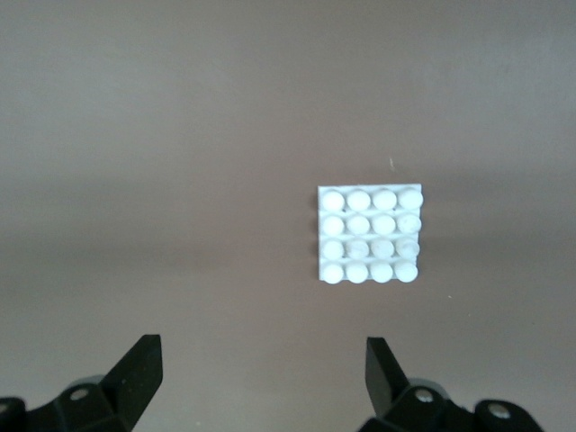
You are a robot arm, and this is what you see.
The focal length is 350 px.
the point at [287, 194] camera depth	44.6cm
the point at [166, 135] range from camera	42.9cm
depth of the point at [47, 189]	45.0cm
distance camera to the point at [82, 58]	40.8cm
sensor-to-point at [191, 222] distance	45.8cm
the point at [421, 190] distance from viewpoint	44.0cm
the point at [385, 268] z distance from camera	45.0cm
